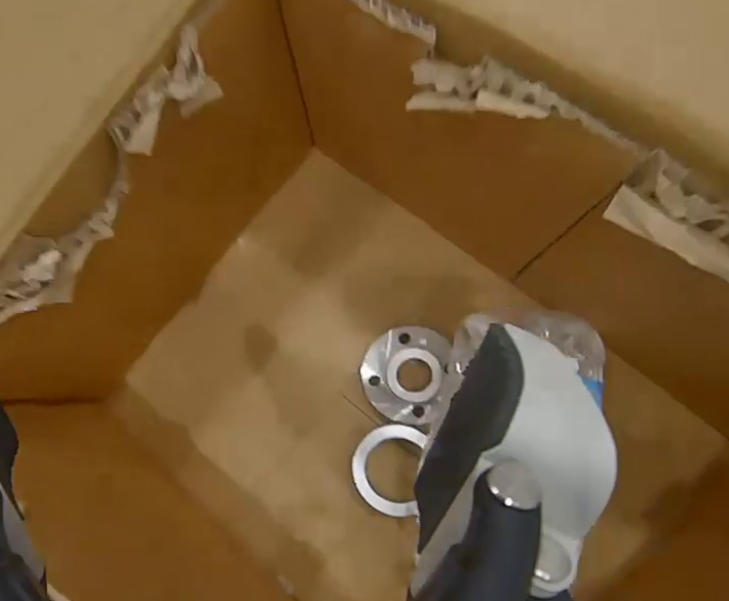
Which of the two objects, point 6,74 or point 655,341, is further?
point 655,341

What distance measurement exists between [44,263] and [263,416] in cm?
16.4

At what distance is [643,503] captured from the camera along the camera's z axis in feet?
0.95

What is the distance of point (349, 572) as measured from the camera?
0.29 meters

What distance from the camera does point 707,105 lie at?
154 mm

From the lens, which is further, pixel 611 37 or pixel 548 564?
pixel 611 37

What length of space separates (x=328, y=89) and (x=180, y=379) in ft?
0.65

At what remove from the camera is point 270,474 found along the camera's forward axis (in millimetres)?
301

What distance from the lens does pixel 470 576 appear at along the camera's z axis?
0.233 feet

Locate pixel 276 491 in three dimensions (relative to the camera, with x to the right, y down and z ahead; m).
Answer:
(-0.054, 0.121, 0.299)

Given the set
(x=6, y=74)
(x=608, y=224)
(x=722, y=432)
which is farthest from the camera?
(x=722, y=432)

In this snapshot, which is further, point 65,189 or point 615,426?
point 615,426

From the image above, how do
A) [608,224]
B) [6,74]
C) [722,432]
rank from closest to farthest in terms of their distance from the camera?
[6,74], [608,224], [722,432]

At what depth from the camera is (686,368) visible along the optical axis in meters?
0.27

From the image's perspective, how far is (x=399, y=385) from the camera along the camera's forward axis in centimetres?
29.9

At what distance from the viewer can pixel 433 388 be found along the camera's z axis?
29.7cm

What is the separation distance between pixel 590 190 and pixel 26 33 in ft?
0.69

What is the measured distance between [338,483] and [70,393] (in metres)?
0.17

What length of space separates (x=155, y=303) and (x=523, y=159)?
21.2 cm

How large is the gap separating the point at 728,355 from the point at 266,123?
0.23 m

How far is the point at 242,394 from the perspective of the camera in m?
0.31

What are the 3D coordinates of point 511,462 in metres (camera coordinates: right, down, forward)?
(0.022, 0.026, 0.084)

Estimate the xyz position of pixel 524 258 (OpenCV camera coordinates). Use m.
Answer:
(0.079, -0.018, 0.281)
